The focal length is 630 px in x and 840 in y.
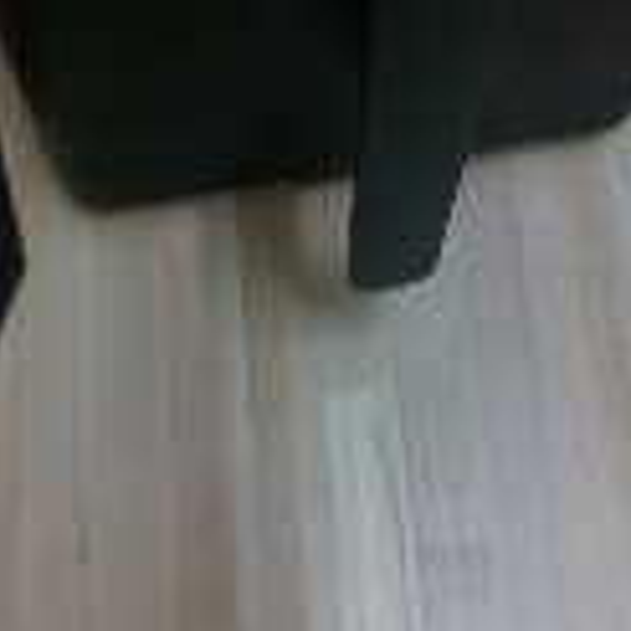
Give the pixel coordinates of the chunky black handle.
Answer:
(418, 151)

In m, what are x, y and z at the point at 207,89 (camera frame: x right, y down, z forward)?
(-0.041, -0.065, 0.244)

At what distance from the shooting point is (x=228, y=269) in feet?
0.939

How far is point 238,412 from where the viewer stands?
0.888ft

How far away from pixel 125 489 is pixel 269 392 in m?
0.066

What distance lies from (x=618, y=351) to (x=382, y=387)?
101mm

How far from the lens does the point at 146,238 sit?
0.955ft

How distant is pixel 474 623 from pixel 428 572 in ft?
0.072

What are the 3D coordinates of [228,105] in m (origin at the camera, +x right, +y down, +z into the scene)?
(-0.035, -0.062, 0.252)

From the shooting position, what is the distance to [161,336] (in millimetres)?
280

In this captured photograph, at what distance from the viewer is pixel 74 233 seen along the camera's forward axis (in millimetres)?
293

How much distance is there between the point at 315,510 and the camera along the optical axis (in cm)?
26.0

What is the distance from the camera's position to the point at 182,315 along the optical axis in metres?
0.282

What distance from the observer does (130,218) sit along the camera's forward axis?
0.295 m

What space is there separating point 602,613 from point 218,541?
15.1cm
